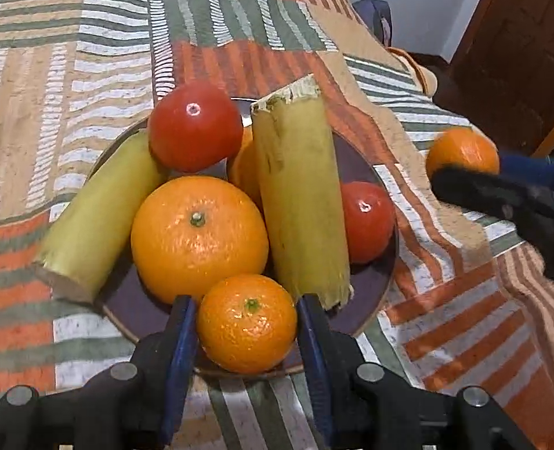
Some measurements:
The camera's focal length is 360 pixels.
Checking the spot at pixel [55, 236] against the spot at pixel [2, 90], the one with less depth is the spot at pixel [55, 236].
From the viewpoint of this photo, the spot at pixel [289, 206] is 15.7 cm away.
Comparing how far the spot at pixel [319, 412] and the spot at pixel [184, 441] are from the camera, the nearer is the spot at pixel [319, 412].
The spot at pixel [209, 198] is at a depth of 15.9 cm.
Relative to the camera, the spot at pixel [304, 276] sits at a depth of 16.6 cm.
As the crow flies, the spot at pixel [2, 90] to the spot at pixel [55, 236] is 19.7 cm.
